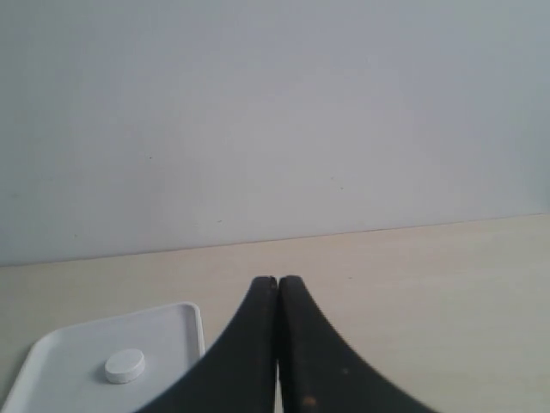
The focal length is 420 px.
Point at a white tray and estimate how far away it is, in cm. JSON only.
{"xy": [62, 379], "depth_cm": 45.4}
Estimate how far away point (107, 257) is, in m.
0.733
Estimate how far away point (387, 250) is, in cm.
66.6
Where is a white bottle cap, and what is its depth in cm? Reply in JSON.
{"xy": [125, 366], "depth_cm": 44.6}
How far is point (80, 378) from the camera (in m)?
0.453
